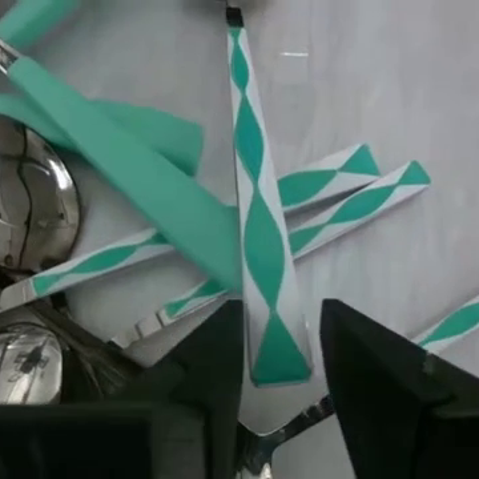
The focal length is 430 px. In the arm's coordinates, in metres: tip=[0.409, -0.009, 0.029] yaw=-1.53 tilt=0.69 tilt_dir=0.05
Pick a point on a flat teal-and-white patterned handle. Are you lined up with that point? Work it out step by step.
Flat teal-and-white patterned handle: at (258, 228)
Spot straight below the gripper: (280, 314)
Error right in the image ≈ -0.006 m
Error up in the image ≈ 0.021 m
Image right, in the arm's axes = (cos(yaw), sin(yaw)) = (cos(-1.53), sin(-1.53)) = (0.041, -0.999)
Image up, in the arm's axes = (-sin(yaw), cos(yaw)) = (0.999, 0.041)
Move = error right × image right + error up × image up = -0.006 × (0.041, -0.999) + 0.021 × (0.999, 0.041) = (0.021, 0.007) m
New position = tip + move = (0.409, -0.009) + (0.021, 0.007) = (0.430, -0.002) m
Distance to move = √(0.021² + 0.007²) = 0.022 m
Lined up (within 0.02 m)? 0.022 ≥ 0.02, so no
